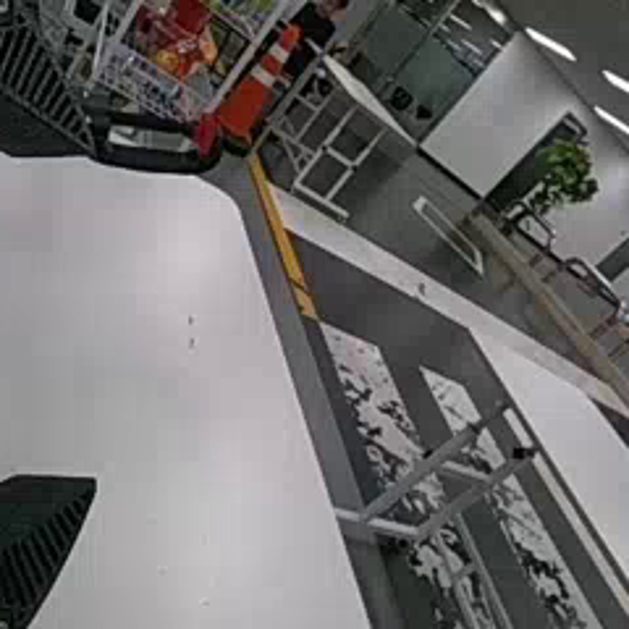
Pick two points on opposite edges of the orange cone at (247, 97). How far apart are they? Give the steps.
Actual size ~ 55.0 cm
Endpoints: (230, 133), (273, 46)
Size in the image = sqrt((273 - 230)**2 + (133 - 46)**2) = 97 px
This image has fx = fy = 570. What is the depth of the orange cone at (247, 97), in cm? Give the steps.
Depth = focal length * actual size / size in the image = 570 * 55.0 / 97 = 323.2 cm
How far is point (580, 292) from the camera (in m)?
6.987
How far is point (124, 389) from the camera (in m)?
0.506
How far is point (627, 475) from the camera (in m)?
1.338
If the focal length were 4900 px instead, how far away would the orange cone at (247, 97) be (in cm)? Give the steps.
Depth = focal length * actual size / size in the image = 4900 * 55.0 / 97 = 2778.4 cm
